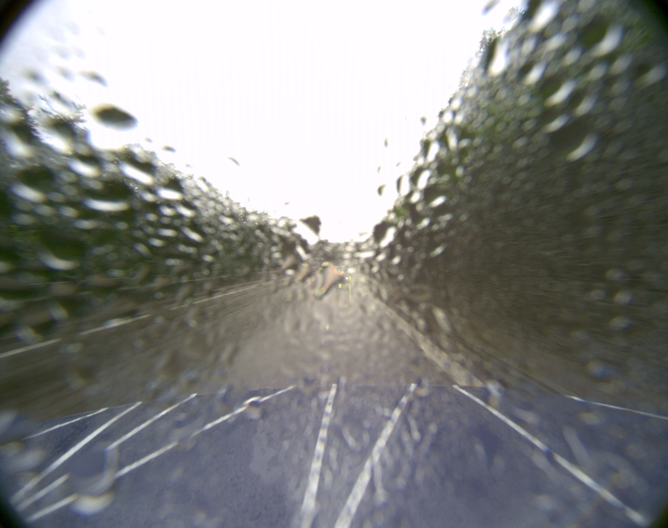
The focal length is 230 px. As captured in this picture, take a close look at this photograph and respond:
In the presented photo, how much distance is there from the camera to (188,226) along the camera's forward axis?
1197 inches

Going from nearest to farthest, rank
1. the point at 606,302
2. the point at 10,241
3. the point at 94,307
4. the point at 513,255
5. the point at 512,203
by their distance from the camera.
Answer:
1. the point at 606,302
2. the point at 513,255
3. the point at 512,203
4. the point at 94,307
5. the point at 10,241

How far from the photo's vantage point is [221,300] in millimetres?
11547

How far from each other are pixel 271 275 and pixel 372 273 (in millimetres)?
11421

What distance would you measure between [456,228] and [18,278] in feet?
60.6

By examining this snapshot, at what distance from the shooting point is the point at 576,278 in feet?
10.8

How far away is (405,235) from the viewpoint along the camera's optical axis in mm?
13543

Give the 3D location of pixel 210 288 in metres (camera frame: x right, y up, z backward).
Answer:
(-7.71, -1.36, -14.50)

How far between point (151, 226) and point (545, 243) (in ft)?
121

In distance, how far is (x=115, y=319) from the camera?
7.59m

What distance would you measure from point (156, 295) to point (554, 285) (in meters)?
13.0

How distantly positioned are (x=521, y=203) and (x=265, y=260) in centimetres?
4306

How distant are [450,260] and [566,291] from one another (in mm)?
3834

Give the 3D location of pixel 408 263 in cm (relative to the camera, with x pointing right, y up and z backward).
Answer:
(355, 16, -1133)

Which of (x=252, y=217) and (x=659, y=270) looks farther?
(x=252, y=217)

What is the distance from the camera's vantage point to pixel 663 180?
8.84 feet

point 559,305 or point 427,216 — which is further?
point 427,216

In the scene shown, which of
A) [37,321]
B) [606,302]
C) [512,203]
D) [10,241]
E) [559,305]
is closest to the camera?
[606,302]

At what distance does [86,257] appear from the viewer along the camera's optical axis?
15193 mm

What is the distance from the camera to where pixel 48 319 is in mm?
6446

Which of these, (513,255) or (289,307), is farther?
(289,307)

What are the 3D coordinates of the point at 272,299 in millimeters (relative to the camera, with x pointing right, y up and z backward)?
(-3146, -1648, -11738)

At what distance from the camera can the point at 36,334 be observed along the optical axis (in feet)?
19.6
